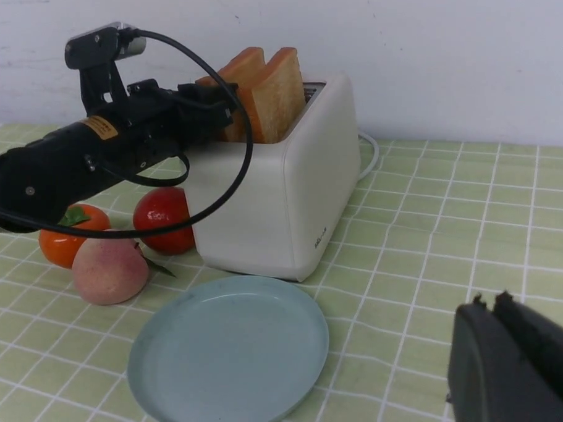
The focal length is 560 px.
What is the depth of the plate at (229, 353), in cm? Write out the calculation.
True span ~ 18.7 cm
Edge pixels: (132, 348), (328, 348)
Span in the image = 328 - 132 = 196 px
Depth = focal length * true span / span in the image = 560 * 18.7 / 196 = 53.4 cm
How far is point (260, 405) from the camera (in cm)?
47.5
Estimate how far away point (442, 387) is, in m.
0.467
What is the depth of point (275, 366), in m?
0.506
